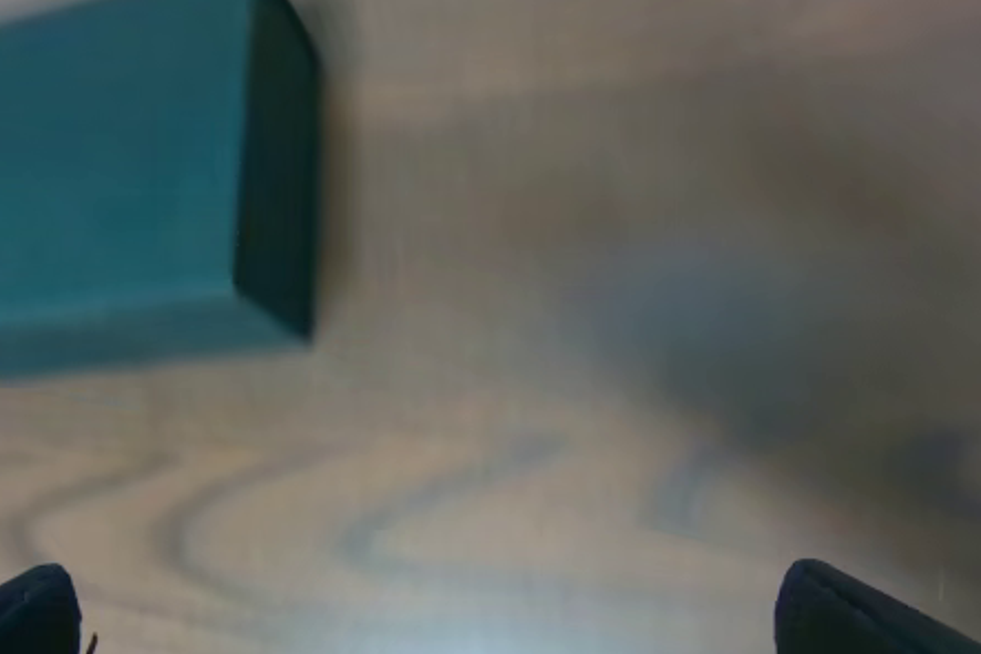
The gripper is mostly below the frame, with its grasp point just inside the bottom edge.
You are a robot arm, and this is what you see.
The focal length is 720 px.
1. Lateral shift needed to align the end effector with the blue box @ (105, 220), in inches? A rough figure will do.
I'd say 6 inches to the left.
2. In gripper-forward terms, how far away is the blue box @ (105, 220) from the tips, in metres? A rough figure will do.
Roughly 0.24 metres ahead of the tips.
